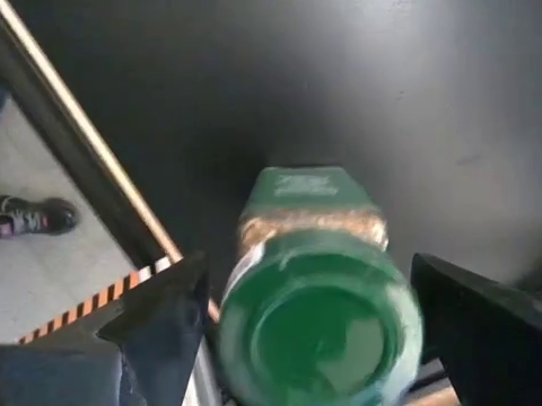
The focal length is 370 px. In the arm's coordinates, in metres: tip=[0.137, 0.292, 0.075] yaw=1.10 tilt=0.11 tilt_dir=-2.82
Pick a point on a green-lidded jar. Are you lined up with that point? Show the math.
Green-lidded jar: at (318, 327)
Spot straight below the gripper: (313, 267)
Error right in the picture ≈ 0.001 m
Error up in the picture ≈ 0.000 m
Picture right, in the arm's axes = (cos(yaw), sin(yaw)) = (cos(1.10), sin(1.10)) = (0.454, 0.891)
Picture up, in the arm's axes = (-sin(yaw), cos(yaw)) = (-0.891, 0.454)
Move = error right × picture right + error up × picture up = 0.001 × (0.454, 0.891) + 0.000 × (-0.891, 0.454) = (0.000, 0.001) m
Goal = tip + move = (0.137, 0.292) + (0.000, 0.001) = (0.137, 0.293) m
Length of the move = √(0.000² + 0.001²) = 0.001 m
Lined up (within 0.02 m)? 0.001 < 0.02, so yes
